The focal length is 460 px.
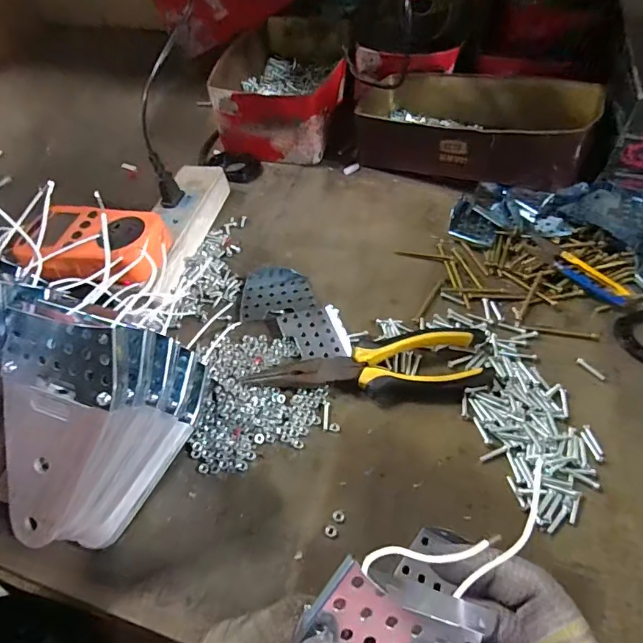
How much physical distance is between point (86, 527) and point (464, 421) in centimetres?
26.7

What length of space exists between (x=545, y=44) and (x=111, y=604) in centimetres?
65.6

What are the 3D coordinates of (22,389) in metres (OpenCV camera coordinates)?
(-0.161, 0.037, 0.247)

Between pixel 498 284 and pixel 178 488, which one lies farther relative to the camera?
pixel 498 284

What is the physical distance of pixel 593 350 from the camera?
0.380m

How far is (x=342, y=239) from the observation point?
476 mm

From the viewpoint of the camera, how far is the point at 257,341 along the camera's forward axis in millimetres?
399

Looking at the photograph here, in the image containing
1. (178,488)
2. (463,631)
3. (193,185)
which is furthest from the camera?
(193,185)

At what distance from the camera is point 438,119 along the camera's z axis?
56.9 centimetres

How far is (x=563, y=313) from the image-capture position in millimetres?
400

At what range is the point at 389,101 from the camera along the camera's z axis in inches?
22.53

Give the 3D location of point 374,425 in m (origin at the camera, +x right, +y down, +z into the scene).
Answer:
(0.040, 0.079, 0.349)

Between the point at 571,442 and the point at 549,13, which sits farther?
the point at 549,13

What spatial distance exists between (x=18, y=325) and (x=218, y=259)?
215mm

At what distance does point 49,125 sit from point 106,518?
582 millimetres

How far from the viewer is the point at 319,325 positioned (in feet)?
1.301

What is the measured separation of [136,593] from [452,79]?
1.939 feet

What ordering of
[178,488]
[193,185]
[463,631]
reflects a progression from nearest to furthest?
1. [463,631]
2. [178,488]
3. [193,185]

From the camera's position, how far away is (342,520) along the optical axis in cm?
30.5

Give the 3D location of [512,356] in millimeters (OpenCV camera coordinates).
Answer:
(155, 28, 375)

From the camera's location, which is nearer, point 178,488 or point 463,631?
point 463,631

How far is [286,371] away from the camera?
36.5 centimetres

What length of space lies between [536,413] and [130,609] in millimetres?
304
